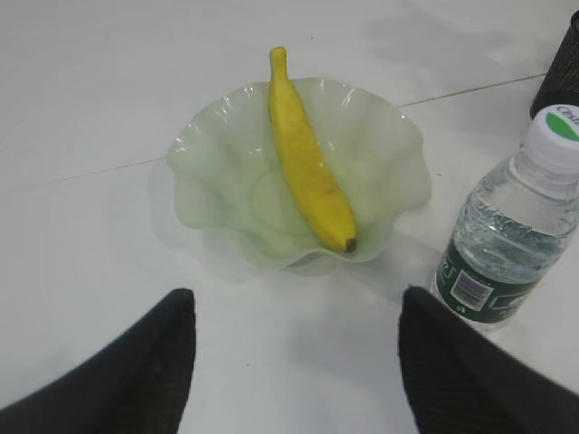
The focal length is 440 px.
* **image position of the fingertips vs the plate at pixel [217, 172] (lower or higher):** Lower
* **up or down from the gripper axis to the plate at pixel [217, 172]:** Down
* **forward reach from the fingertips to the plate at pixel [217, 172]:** 28.9 cm
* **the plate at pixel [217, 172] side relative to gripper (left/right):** Left
